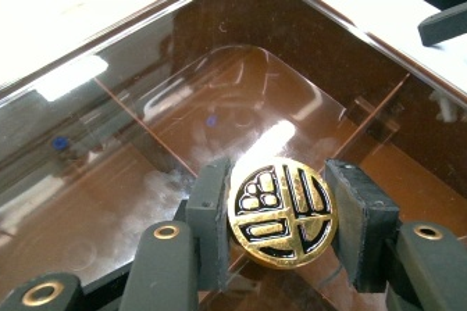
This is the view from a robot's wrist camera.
<question>The gold disc located at (281,210) — how wide is it in reality? Tell me briefly.</question>
<answer>2.9 cm or so.</answer>
